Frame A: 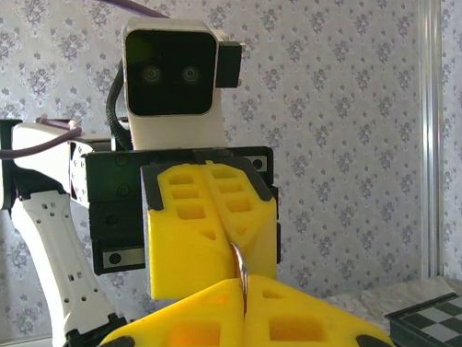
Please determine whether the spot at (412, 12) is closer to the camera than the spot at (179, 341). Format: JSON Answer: {"result": false}
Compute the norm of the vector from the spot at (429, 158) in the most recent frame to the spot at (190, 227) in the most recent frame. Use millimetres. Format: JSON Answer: {"result_mm": 915}
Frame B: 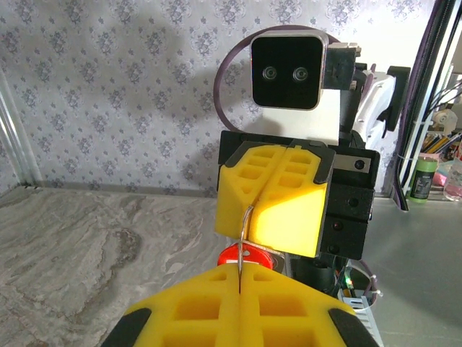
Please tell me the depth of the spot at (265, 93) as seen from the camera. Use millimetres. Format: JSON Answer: {"result_mm": 172}
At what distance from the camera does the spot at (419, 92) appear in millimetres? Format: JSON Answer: {"result_mm": 598}
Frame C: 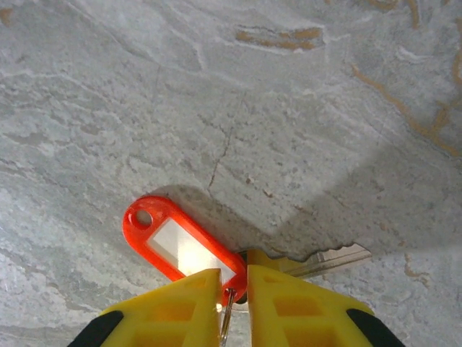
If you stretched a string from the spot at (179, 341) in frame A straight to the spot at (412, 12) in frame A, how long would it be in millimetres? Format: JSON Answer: {"result_mm": 1000}
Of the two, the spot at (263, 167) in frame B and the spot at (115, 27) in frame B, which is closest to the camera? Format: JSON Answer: {"result": "spot at (263, 167) in frame B"}
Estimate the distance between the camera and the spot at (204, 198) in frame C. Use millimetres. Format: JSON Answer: {"result_mm": 92}
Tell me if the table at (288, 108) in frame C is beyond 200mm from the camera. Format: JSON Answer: {"result": false}
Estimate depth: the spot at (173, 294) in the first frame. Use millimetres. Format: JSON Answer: {"result_mm": 124}
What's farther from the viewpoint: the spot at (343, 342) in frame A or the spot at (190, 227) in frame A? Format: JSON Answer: {"result": "spot at (190, 227) in frame A"}
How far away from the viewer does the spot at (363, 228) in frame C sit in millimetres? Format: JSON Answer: {"result_mm": 93}
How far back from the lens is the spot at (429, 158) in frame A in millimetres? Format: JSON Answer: {"result_mm": 881}
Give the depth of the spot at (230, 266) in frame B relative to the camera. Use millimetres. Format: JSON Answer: {"result_mm": 85}
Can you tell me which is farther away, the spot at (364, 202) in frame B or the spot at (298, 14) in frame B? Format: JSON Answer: {"result": "spot at (298, 14) in frame B"}
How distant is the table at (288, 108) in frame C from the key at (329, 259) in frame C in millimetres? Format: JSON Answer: {"result_mm": 52}
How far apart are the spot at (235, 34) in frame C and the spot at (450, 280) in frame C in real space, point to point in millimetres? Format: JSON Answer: {"result_mm": 108}
